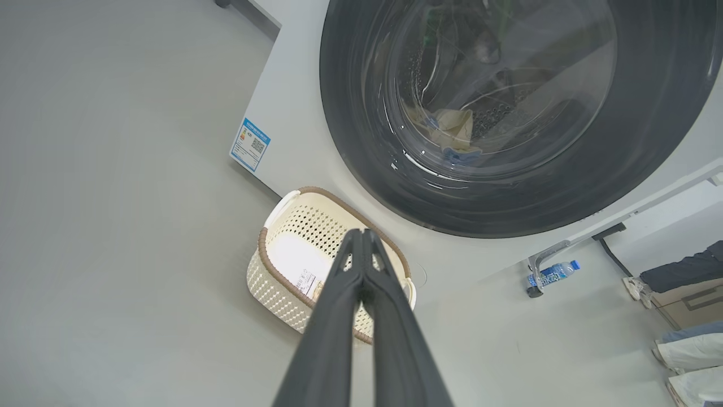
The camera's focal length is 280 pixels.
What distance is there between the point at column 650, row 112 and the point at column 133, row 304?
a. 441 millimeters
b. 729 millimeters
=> b
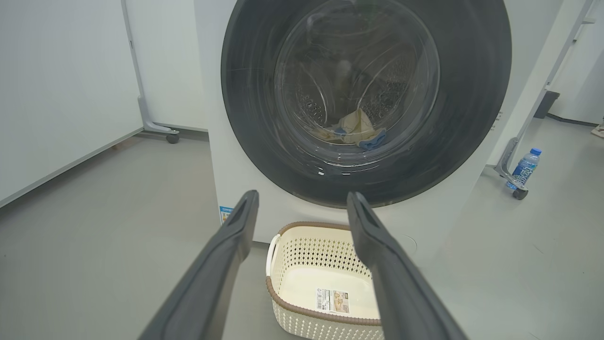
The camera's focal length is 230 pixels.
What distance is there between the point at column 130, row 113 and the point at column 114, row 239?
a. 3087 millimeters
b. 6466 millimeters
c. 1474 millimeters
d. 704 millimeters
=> d
